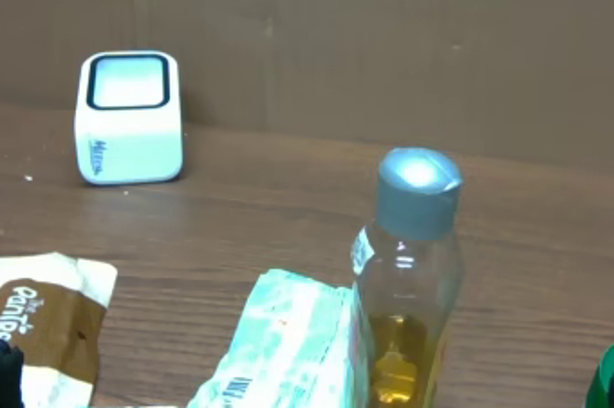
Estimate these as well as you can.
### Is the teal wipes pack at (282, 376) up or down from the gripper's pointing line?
down

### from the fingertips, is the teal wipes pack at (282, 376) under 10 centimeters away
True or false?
false

